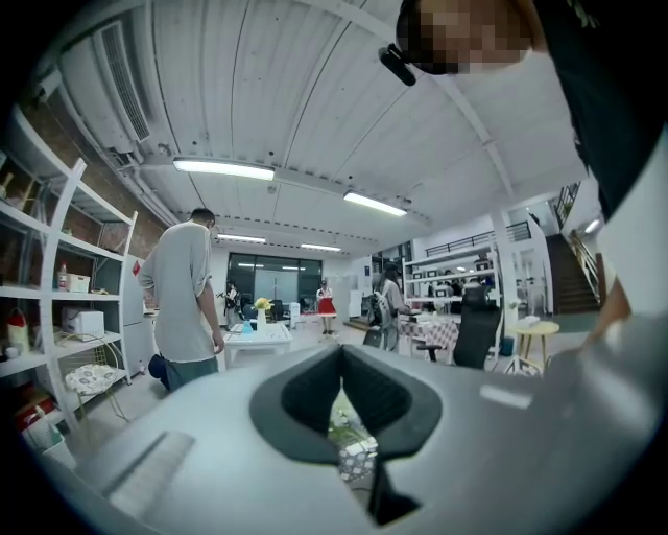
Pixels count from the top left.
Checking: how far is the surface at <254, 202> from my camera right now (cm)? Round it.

267 centimeters.

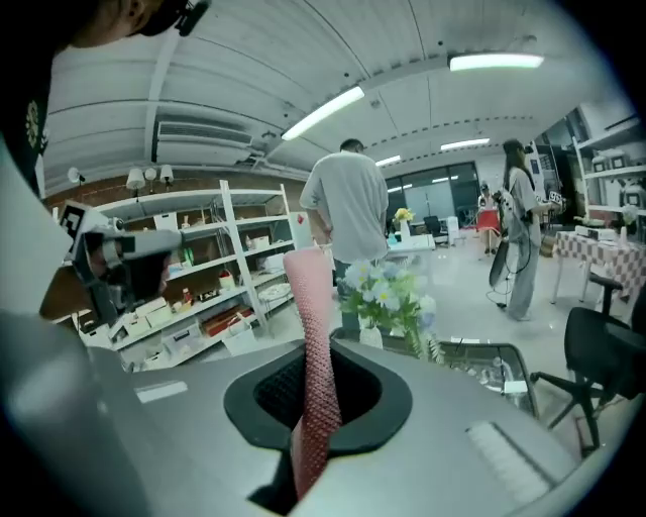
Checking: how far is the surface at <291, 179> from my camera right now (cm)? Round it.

333 centimeters.

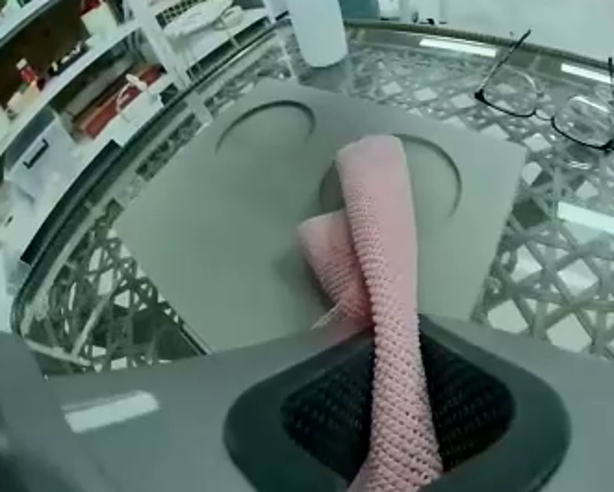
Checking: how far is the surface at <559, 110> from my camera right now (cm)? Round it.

18 centimeters.

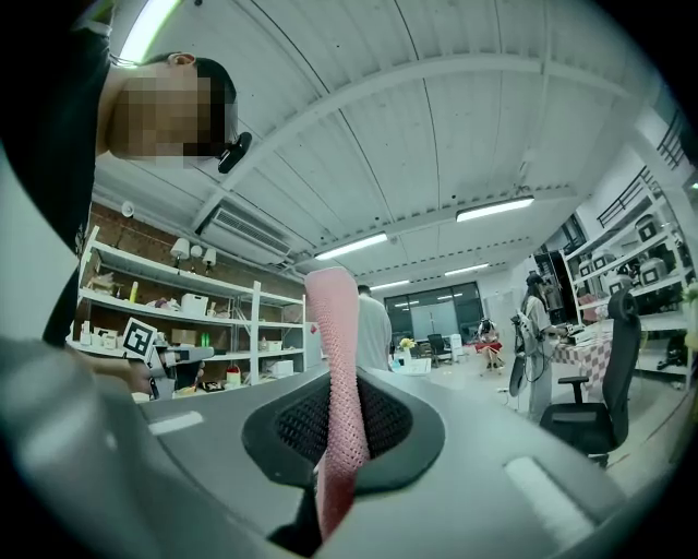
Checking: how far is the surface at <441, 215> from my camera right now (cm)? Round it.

215 centimeters.

